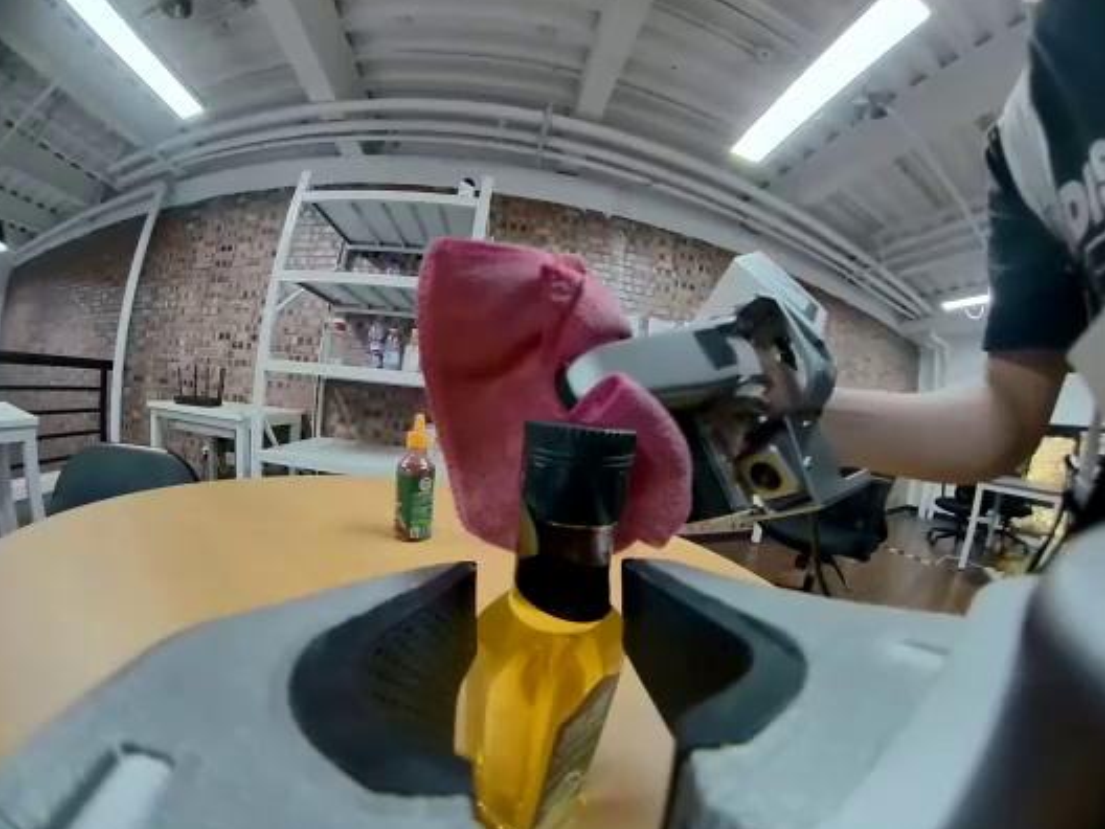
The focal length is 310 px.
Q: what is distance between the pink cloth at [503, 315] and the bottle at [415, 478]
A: 35.8 centimetres
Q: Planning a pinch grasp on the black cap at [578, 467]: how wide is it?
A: 2.8 centimetres
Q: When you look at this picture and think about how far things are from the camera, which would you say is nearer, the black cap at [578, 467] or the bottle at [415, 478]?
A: The black cap
